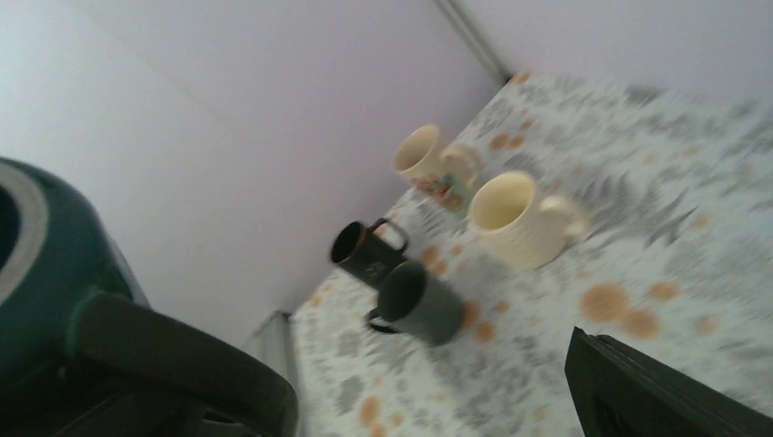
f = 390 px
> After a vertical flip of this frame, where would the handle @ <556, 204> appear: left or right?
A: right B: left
A: right
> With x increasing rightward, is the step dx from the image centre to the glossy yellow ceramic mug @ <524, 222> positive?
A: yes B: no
A: yes
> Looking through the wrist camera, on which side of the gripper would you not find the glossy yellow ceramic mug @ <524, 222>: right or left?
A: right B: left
B: left
